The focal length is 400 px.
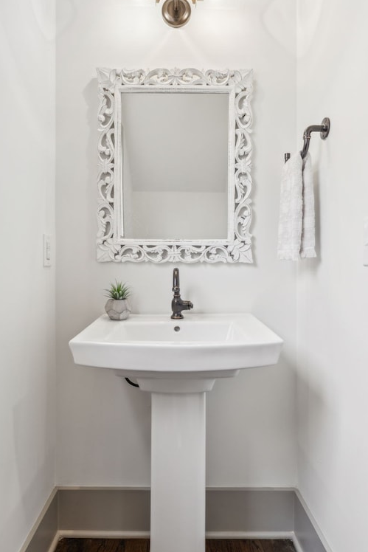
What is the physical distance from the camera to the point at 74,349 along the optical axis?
1087 mm

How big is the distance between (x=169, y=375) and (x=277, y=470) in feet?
2.76

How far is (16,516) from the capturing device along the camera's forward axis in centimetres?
121

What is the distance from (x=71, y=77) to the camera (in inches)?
63.5

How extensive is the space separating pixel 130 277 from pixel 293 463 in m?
0.99

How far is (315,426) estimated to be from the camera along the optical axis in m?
1.42

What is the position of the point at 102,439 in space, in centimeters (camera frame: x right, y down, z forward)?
(-33, 66, 163)

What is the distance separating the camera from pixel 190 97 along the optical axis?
1.61 m

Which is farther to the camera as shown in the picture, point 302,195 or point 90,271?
point 90,271

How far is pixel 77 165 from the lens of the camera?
162 centimetres

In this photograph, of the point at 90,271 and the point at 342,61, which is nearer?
the point at 342,61

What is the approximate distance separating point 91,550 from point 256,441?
2.44 feet

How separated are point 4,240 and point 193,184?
0.78 m

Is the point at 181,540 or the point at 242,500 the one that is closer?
the point at 181,540

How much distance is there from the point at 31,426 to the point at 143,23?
1.59 metres

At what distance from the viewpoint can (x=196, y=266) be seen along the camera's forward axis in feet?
5.33

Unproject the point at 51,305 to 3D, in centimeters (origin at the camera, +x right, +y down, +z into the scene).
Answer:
(-52, 12, 159)

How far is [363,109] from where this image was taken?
103cm

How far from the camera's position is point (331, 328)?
4.17ft

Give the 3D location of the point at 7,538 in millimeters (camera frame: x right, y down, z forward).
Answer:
(-495, 733, 1134)

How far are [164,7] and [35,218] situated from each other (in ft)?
3.09
